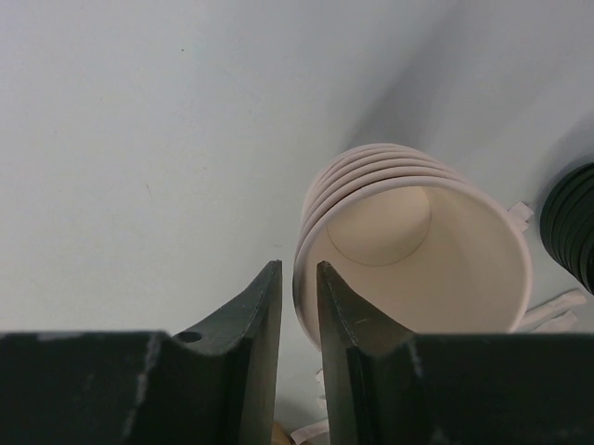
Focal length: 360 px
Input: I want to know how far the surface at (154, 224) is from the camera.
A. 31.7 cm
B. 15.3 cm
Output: A.
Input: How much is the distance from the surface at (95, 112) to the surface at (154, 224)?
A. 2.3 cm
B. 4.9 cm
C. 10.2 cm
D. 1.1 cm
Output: C.
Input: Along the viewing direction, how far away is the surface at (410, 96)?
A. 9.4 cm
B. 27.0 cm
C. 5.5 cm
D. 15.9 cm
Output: B.
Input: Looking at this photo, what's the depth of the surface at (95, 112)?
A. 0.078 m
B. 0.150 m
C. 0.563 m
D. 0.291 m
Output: D.
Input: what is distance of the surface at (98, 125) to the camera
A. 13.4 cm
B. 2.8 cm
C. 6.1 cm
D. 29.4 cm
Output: D.
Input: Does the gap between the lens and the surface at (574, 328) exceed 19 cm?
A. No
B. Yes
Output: B.
